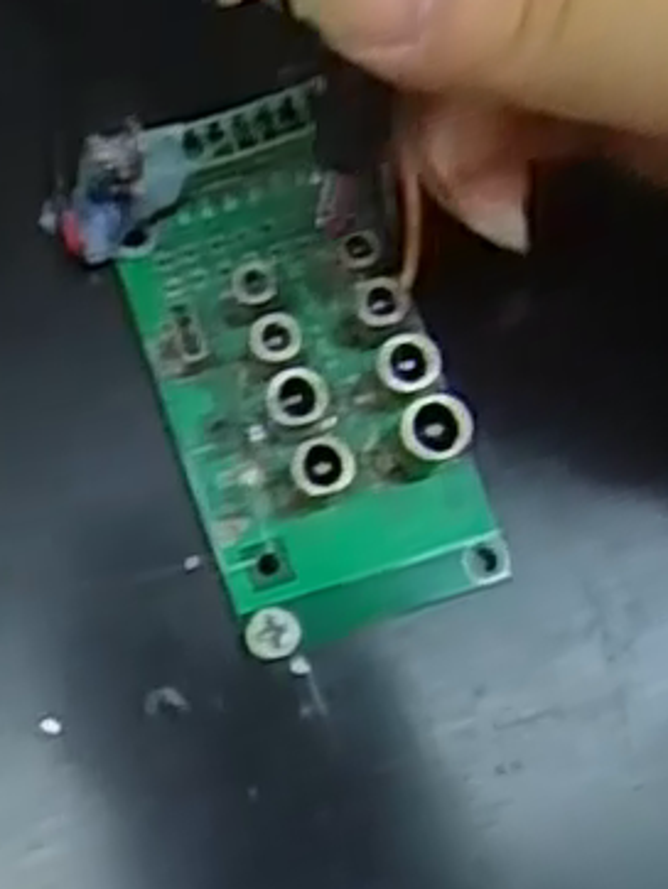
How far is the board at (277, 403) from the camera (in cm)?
22.6
